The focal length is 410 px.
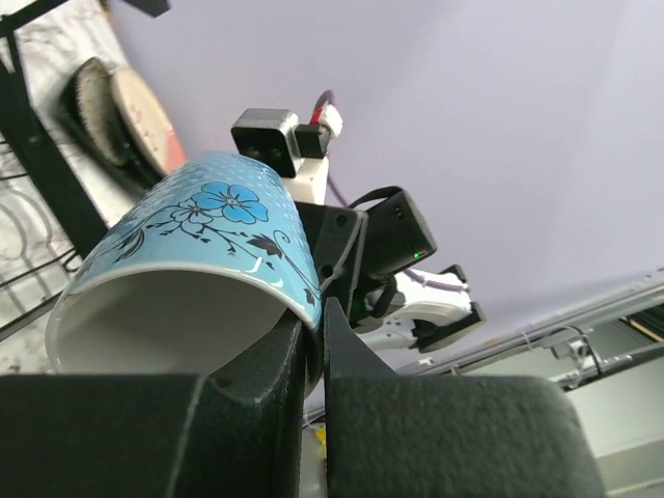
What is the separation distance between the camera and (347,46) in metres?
0.769

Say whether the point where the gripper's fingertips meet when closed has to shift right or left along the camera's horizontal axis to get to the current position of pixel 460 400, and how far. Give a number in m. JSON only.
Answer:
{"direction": "right", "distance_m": 0.017}

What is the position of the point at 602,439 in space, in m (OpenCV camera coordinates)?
(1.674, 1.159, 2.512)

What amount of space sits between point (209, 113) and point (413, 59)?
418 millimetres

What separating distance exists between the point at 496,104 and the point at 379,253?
0.570m

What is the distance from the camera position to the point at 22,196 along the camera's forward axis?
43.8 cm

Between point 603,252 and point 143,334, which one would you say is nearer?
point 143,334

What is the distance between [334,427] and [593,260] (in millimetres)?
906

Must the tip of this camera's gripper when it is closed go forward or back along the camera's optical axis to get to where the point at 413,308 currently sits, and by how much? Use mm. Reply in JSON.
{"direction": "forward", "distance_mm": 322}

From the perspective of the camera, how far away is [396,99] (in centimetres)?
77.4

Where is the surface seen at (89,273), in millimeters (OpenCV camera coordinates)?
(-68, 5, 111)

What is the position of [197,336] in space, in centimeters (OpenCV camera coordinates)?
(-5.6, 3.4, 16.5)

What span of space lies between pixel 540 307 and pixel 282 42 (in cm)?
73.6

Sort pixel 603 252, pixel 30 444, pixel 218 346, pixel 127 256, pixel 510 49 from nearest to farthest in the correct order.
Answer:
pixel 30 444
pixel 127 256
pixel 218 346
pixel 510 49
pixel 603 252

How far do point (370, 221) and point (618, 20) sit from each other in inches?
27.21

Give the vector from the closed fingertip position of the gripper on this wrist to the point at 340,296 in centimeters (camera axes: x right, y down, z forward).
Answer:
(1.0, 0.6, 9.4)

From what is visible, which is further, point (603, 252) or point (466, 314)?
point (603, 252)

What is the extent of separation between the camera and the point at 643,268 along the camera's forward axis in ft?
2.544

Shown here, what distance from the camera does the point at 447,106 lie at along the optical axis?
763mm

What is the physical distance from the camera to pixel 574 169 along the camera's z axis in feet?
2.466

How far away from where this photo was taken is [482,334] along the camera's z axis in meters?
0.842

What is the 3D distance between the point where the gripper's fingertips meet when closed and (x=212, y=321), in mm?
49

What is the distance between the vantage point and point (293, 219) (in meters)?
0.161

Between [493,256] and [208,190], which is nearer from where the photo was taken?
[208,190]

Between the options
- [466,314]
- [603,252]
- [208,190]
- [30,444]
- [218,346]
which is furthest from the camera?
[603,252]

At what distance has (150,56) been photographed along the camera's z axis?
81.7 centimetres

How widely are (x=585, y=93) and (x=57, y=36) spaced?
879mm
